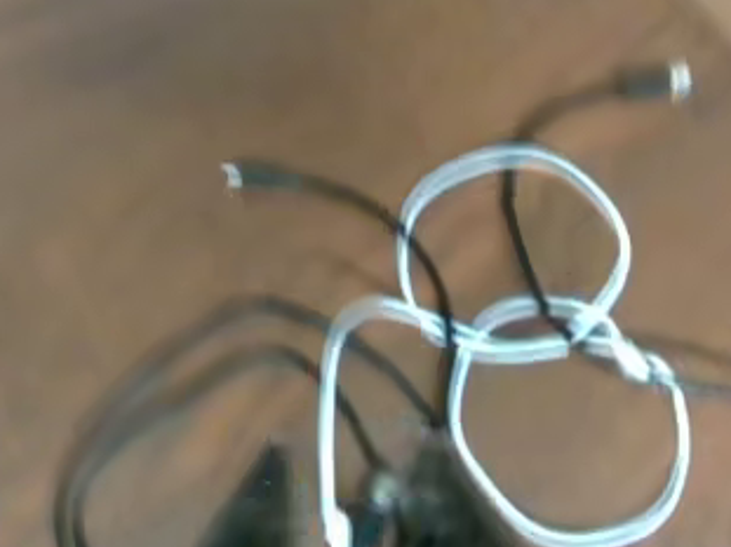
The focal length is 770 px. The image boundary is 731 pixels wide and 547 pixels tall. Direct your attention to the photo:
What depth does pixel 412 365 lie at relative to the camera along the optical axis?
377 millimetres

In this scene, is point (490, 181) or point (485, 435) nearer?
point (485, 435)

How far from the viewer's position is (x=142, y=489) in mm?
348

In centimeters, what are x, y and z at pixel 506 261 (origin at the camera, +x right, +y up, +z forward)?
(7.2, 0.6, 39.6)

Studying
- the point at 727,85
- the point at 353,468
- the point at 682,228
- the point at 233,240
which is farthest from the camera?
the point at 727,85

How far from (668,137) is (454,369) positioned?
182 millimetres

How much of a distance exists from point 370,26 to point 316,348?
18.5 cm

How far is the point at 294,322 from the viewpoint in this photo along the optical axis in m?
0.376

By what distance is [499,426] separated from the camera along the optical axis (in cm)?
37.4

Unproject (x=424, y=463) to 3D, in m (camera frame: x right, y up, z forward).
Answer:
(0.027, -0.089, 0.365)

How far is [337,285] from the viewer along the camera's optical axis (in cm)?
38.3

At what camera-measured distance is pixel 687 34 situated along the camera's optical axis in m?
0.446

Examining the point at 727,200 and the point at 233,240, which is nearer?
the point at 233,240

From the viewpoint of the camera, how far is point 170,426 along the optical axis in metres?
0.357

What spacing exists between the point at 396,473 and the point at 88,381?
151 mm

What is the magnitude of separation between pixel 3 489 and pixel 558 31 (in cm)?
37.5

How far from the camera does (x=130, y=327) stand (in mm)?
367
